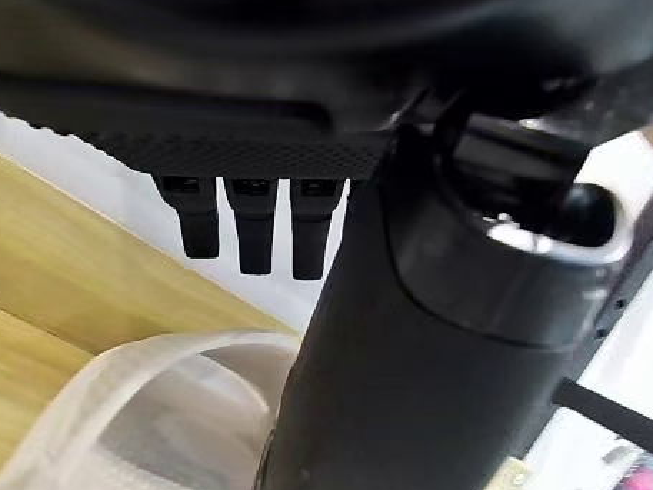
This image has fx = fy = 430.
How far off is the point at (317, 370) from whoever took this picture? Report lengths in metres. About 0.071 metres from the camera.
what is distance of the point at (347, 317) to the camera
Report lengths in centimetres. Its depth is about 6.5 centimetres.
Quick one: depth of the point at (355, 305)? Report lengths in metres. About 0.064 metres.
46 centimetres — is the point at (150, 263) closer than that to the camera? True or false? true
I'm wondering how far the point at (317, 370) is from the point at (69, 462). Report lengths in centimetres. Straight line: 12.1 centimetres.
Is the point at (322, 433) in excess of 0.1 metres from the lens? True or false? false
